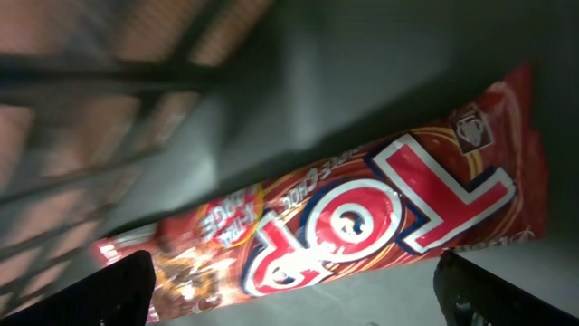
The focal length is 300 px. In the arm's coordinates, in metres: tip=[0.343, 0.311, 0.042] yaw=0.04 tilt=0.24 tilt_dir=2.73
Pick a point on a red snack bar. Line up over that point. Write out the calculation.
Red snack bar: pixel (437, 188)
Going straight down, the gripper lands at: (292, 255)
Error right in the image ≈ 0.043 m
Error up in the image ≈ 0.026 m
Image right, in the arm's axes = (cos(yaw), sin(yaw)) = (cos(0.04), sin(0.04)) = (0.999, 0.040)
Image up, in the arm's axes = (-sin(yaw), cos(yaw)) = (-0.040, 0.999)
Move = error right × image right + error up × image up = 0.043 × (0.999, 0.040) + 0.026 × (-0.040, 0.999) = (0.042, 0.028) m
Target = tip + move = (0.343, 0.311) + (0.042, 0.028) = (0.385, 0.339) m
Distance to move = √(0.042² + 0.028²) = 0.050 m
Lined up before the move (within 0.02 m)? 0.050 ≥ 0.02, so no
